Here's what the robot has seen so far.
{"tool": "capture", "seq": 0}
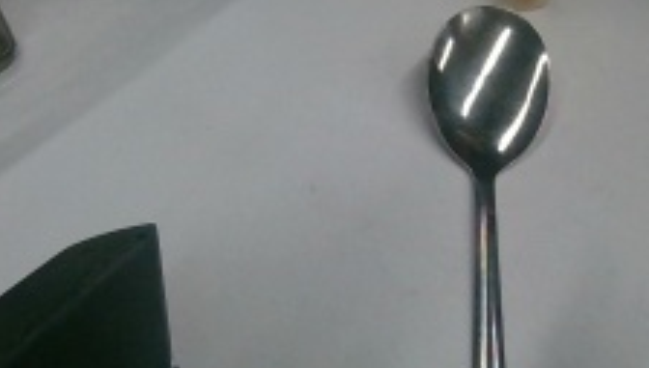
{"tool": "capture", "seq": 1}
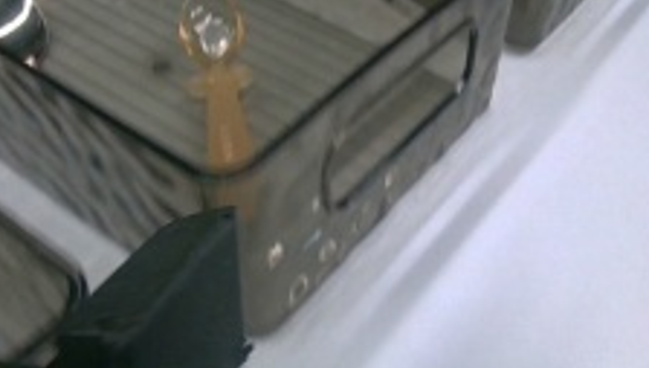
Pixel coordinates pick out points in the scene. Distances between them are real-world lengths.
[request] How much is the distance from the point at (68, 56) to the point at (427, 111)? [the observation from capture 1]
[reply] 6.9 in.
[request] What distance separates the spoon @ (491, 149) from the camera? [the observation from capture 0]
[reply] 6.7 in.
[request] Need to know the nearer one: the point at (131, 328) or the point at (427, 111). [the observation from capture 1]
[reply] The point at (131, 328).
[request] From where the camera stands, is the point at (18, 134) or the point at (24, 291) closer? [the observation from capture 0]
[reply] The point at (24, 291).
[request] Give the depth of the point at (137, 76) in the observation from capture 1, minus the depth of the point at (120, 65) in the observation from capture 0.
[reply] 3.6 in.
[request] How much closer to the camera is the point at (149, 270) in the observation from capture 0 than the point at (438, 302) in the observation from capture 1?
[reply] 5.1 in.
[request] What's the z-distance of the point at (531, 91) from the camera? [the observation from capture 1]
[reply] 11.1 in.
